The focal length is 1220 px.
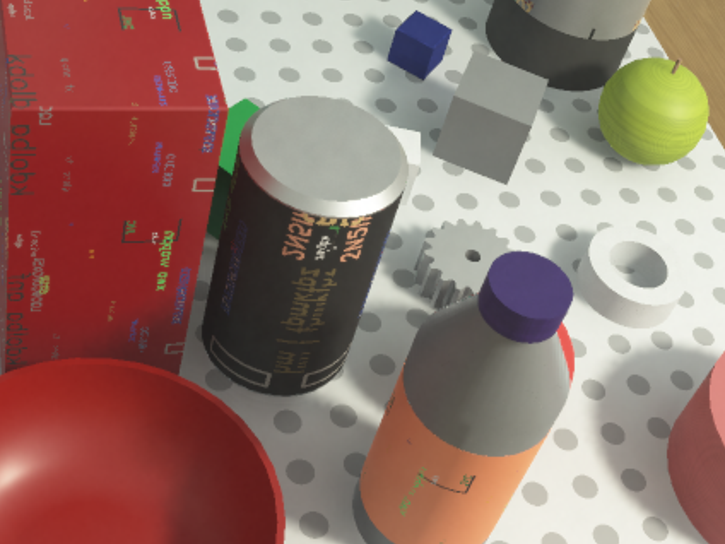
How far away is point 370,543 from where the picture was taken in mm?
498

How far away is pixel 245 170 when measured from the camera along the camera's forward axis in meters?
0.459

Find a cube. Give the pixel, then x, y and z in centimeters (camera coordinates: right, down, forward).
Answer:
(489, 117), at (6.7, -8.1, 63.5)

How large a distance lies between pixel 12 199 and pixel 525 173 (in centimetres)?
32.7

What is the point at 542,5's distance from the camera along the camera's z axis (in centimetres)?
69.6

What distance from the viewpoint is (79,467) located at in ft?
1.604

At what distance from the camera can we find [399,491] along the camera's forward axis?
0.466m

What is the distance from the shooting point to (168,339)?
502mm

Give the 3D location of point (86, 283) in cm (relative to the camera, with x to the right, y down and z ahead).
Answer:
(-10.2, 0.4, 46.3)

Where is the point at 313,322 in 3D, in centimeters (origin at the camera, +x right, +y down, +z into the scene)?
(-1.9, 2.0, 49.8)

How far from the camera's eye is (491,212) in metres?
0.646

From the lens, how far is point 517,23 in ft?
2.346

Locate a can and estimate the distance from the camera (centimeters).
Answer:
(300, 242), 46.1 centimeters
